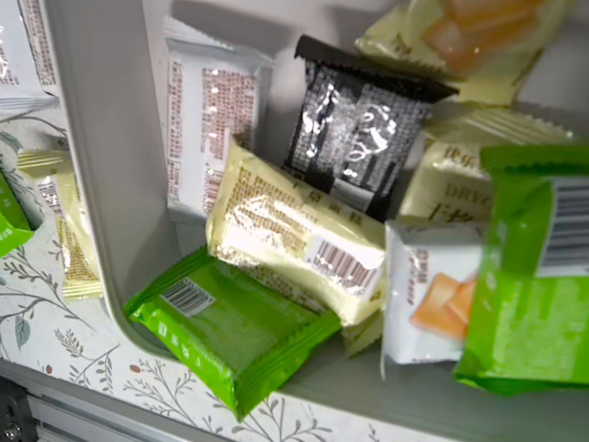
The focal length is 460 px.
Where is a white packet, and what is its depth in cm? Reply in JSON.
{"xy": [218, 76], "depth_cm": 17.6}
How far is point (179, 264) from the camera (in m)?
0.208
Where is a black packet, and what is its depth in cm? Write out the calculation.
Position in the image: (367, 104)
Opposite edges: (315, 187), (378, 64)
Size in pixels = √((378 - 315)² + (187 - 64)²) = 138 px
Real size ≈ 4.6 cm
Depth = focal length × real size / size in pixels = 460 × 4.6 / 138 = 15.3 cm
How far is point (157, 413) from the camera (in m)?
0.312
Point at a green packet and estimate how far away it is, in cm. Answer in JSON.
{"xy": [227, 325], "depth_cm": 17.1}
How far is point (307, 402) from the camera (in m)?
0.158
